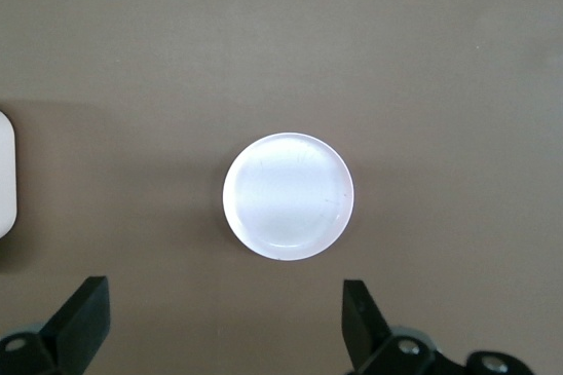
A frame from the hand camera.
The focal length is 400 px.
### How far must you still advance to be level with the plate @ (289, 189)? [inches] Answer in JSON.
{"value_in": 16.1}

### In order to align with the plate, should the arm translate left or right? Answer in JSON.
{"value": "right"}

